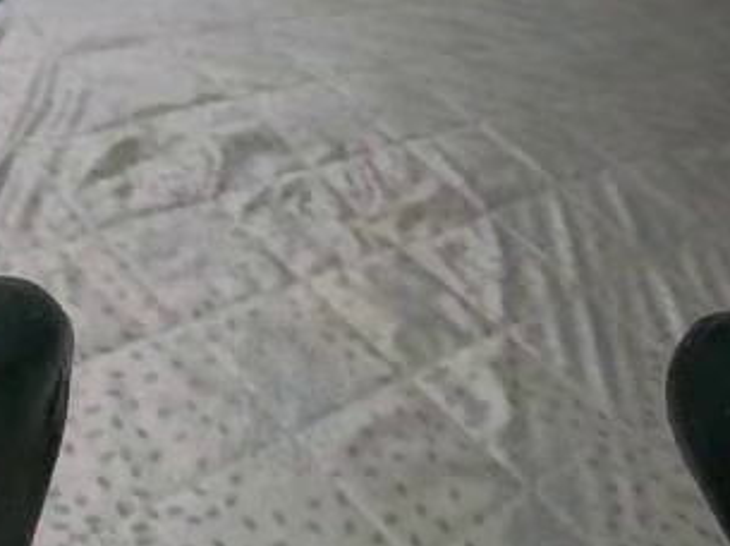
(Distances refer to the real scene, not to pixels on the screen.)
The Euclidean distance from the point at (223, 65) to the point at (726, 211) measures 48.7 cm.
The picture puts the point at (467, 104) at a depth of 92.7 cm.
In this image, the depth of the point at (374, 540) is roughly 52.1 cm.
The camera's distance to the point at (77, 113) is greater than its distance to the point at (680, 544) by 13.1 cm.
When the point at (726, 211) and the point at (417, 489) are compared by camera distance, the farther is the point at (726, 211).
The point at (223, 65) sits 84.0 cm from the camera.
